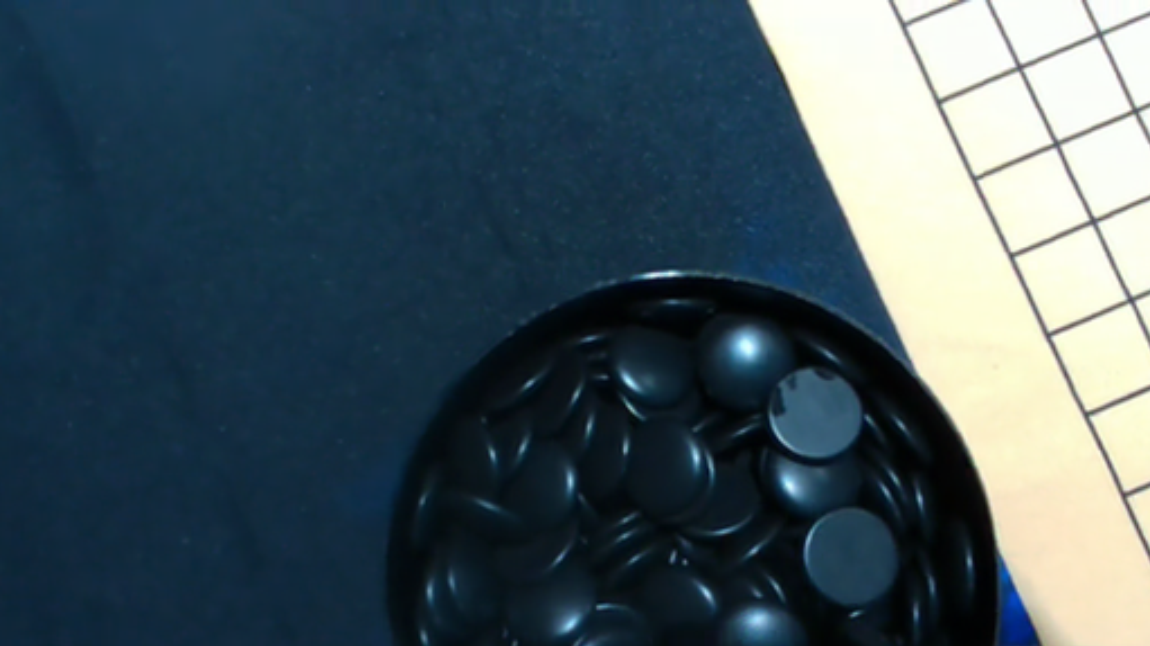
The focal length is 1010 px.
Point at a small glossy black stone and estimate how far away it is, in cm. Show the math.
Pixel: (815, 408)
Edges: (780, 382), (847, 449)
Span in the image = sqrt((847 - 780)**2 + (449 - 382)**2) = 95 px
Actual span ~ 2.0 cm
Distance from the camera = focal length * actual span / span in the image = 1010 * 2.0 / 95 = 21.3 cm
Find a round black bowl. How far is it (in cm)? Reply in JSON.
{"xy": [701, 293], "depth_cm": 22.1}
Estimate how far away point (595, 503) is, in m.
0.223
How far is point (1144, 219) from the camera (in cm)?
26.9
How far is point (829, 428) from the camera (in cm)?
21.8
